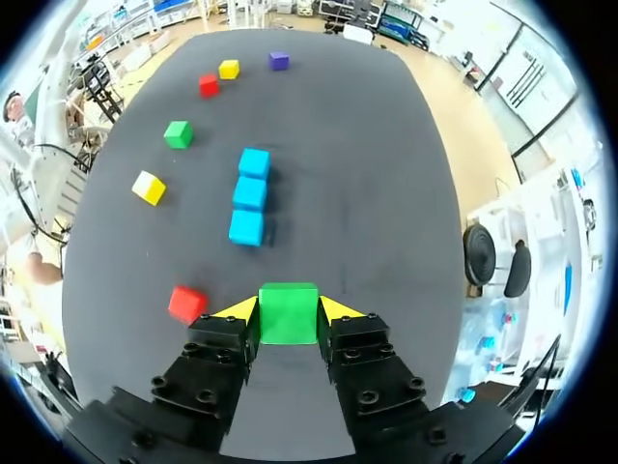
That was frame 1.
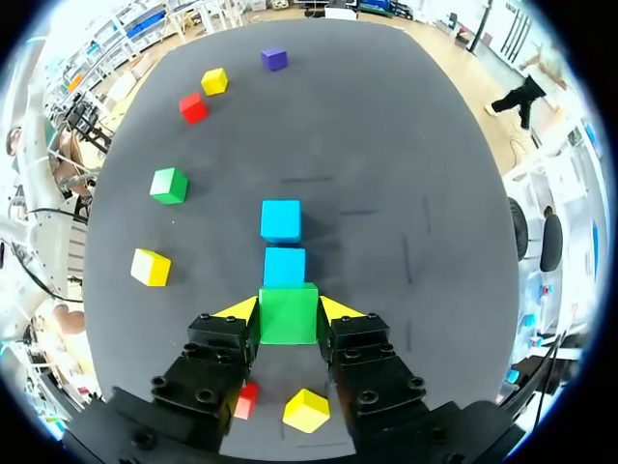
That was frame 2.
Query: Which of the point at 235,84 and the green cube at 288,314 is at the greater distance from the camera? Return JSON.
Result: {"value": "point at 235,84"}
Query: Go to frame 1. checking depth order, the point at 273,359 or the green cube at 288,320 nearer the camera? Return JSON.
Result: {"value": "green cube at 288,320"}
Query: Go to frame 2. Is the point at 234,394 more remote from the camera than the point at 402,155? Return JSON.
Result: {"value": false}
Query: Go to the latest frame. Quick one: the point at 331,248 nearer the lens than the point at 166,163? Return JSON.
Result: {"value": true}
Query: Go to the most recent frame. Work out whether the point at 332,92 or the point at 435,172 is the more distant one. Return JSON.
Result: {"value": "point at 332,92"}
